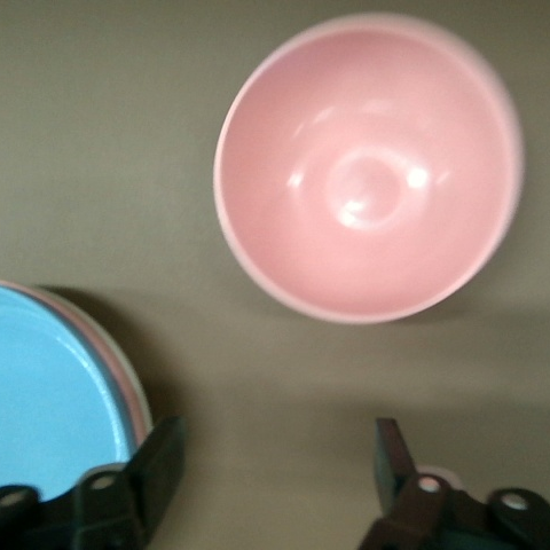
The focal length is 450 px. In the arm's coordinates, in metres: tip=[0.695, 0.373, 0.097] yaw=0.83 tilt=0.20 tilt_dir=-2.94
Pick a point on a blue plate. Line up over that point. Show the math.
Blue plate: pixel (34, 411)
Going straight down, the gripper lands at: (317, 380)
Gap right in the image ≈ -0.173 m
Gap up in the image ≈ -0.020 m
Image right, in the arm's axes = (cos(yaw), sin(yaw)) = (cos(0.83), sin(0.83)) = (0.675, 0.738)
Image up, in the arm's axes = (-sin(yaw), cos(yaw)) = (-0.738, 0.675)
Move = gap right × image right + gap up × image up = -0.173 × (0.675, 0.738) + (-0.020) × (-0.738, 0.675) = (-0.102, -0.141) m
Goal = tip + move = (0.695, 0.373) + (-0.102, -0.141) = (0.593, 0.232) m
Distance to move = √((-0.102)² + (-0.141)²) = 0.174 m
Lined up already (within 0.02 m)? 0.174 ≥ 0.02, so no
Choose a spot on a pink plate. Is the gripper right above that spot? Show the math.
Pink plate: pixel (368, 163)
Going straight down, the gripper lands at: (317, 380)
Gap right in the image ≈ 0.030 m
Gap up in the image ≈ 0.121 m
Image right, in the arm's axes = (cos(yaw), sin(yaw)) = (cos(0.83), sin(0.83)) = (0.675, 0.738)
Image up, in the arm's axes = (-sin(yaw), cos(yaw)) = (-0.738, 0.675)
Move = gap right × image right + gap up × image up = 0.030 × (0.675, 0.738) + 0.121 × (-0.738, 0.675) = (-0.069, 0.104) m
Goal = tip + move = (0.695, 0.373) + (-0.069, 0.104) = (0.626, 0.477) m
Distance to move = √((-0.069)² + 0.104²) = 0.125 m
Lined up (within 0.02 m)? 0.125 ≥ 0.02, so no
